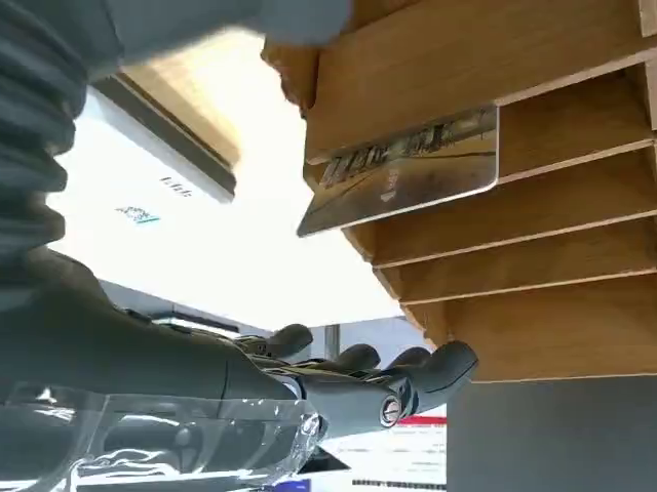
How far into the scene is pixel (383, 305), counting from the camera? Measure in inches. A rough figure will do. 25
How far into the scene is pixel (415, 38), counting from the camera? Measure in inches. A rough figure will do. 6
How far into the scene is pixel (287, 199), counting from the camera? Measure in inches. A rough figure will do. 14
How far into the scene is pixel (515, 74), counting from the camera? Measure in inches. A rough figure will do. 5
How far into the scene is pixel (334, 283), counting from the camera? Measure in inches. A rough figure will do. 21
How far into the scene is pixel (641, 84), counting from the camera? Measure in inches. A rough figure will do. 5
